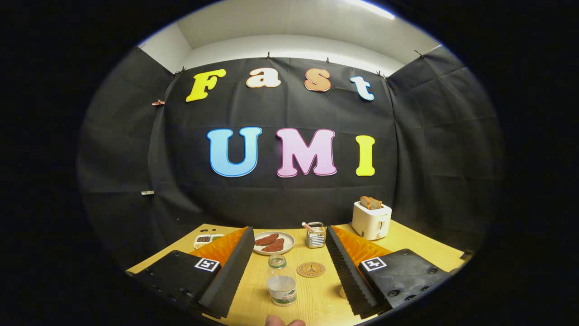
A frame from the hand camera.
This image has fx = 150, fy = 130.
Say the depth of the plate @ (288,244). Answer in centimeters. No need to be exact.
55
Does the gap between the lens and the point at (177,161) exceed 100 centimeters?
No
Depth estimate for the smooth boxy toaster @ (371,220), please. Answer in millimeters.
515
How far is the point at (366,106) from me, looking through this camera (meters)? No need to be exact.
0.91
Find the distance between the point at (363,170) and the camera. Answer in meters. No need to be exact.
0.87
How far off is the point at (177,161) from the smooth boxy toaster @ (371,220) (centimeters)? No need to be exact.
107
